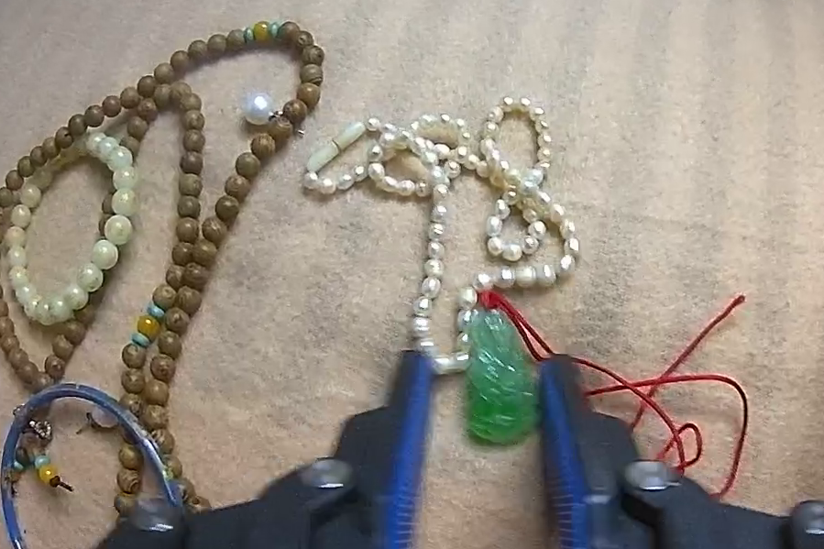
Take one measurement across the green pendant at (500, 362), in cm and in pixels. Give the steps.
Real size ≈ 3.0 cm
Endpoints: (500, 312), (500, 446)
Apparent size = 446 - 312 = 134 px
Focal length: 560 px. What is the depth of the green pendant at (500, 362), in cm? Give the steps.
Depth = focal length · real size / apparent size = 560 · 3.0 / 134 = 12.5 cm
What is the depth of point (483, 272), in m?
0.131
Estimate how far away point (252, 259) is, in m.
0.134
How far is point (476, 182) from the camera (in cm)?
14.0
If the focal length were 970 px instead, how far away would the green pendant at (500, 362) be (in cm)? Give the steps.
Depth = focal length · real size / apparent size = 970 · 3.0 / 134 = 21.7 cm
